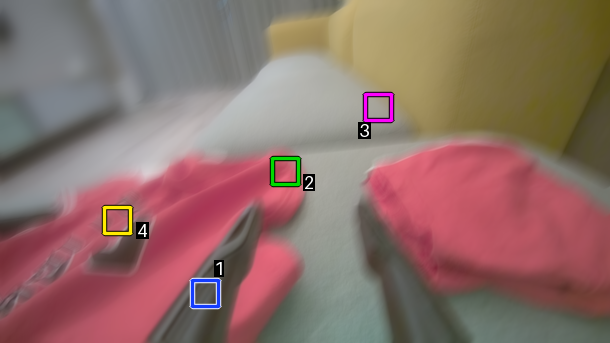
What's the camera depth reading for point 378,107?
It's 58.9 centimetres away.
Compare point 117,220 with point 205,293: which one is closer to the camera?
Point 205,293 is nearer the lens.
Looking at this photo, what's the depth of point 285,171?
Close to 27.2 centimetres.
